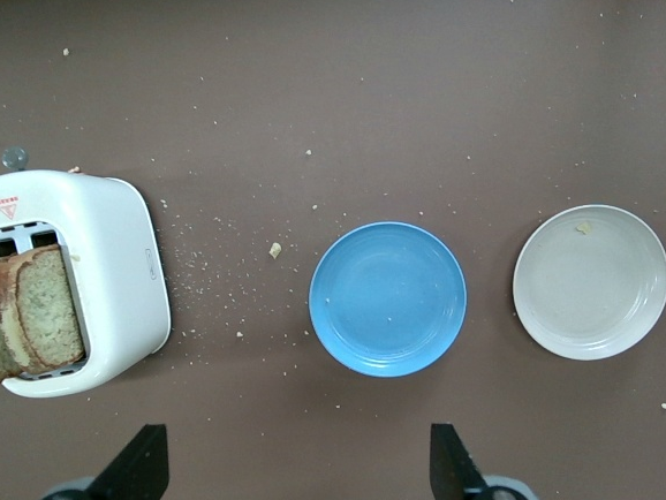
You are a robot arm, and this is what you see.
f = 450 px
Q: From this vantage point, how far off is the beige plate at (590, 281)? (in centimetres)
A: about 57.5 centimetres
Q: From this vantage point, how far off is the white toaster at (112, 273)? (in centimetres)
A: about 44.6 centimetres
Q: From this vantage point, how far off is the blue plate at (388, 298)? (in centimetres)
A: about 57.8 centimetres
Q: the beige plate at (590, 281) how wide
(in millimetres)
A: about 200 millimetres
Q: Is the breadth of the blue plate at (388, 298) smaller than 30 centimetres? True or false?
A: true
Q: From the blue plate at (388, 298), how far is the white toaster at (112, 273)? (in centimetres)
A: about 32.5 centimetres
